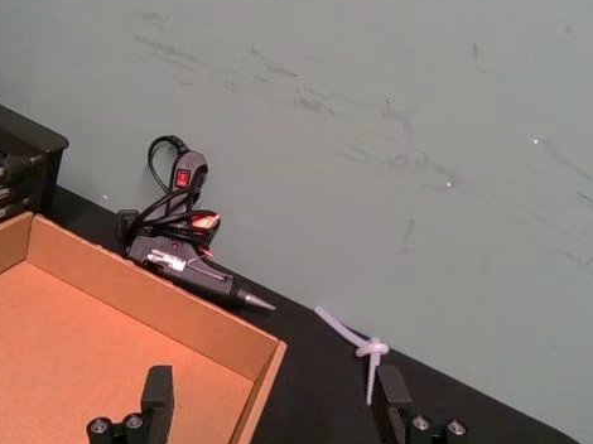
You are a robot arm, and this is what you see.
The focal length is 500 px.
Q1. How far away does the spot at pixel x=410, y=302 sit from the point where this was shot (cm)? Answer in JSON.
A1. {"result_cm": 42}

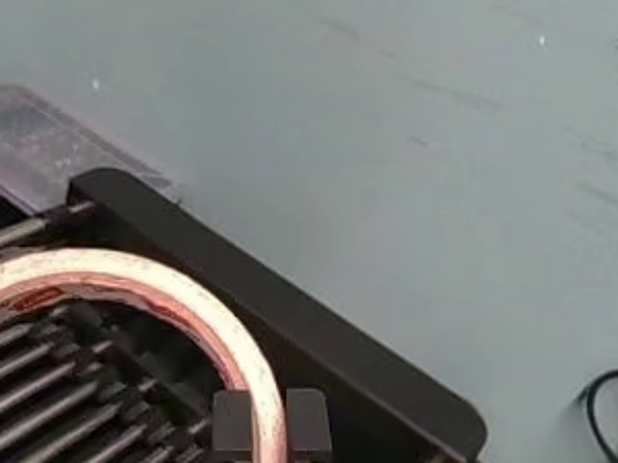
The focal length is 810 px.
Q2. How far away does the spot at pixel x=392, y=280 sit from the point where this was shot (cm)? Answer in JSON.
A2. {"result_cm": 43}

